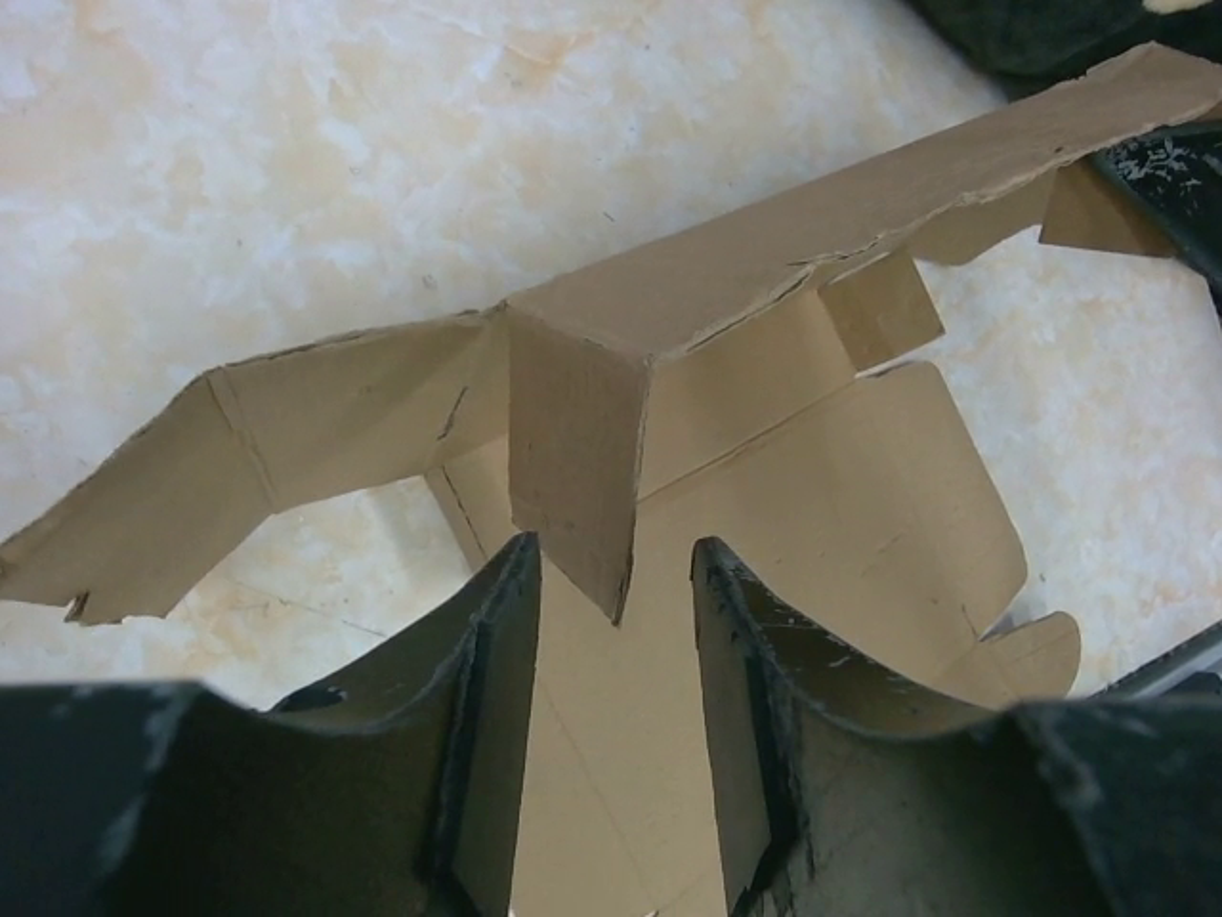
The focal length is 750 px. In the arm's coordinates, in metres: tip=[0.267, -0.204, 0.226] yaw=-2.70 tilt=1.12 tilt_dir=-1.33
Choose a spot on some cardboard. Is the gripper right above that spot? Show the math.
Cardboard: at (707, 386)
Going straight down, the gripper lands at: (460, 590)
Gap right in the image ≈ 0.130 m
Gap up in the image ≈ 0.110 m
Image right, in the arm's axes = (cos(yaw), sin(yaw)) = (cos(-2.70), sin(-2.70)) = (-0.904, -0.427)
Image up, in the arm's axes = (-sin(yaw), cos(yaw)) = (0.427, -0.904)
Move = gap right × image right + gap up × image up = 0.130 × (-0.904, -0.427) + 0.110 × (0.427, -0.904) = (-0.071, -0.155) m
Target = tip + move = (0.267, -0.204) + (-0.071, -0.155) = (0.196, -0.359) m
Length of the move = √((-0.071)² + (-0.155)²) = 0.170 m
Lined up (within 0.02 m)? 0.170 ≥ 0.02, so no
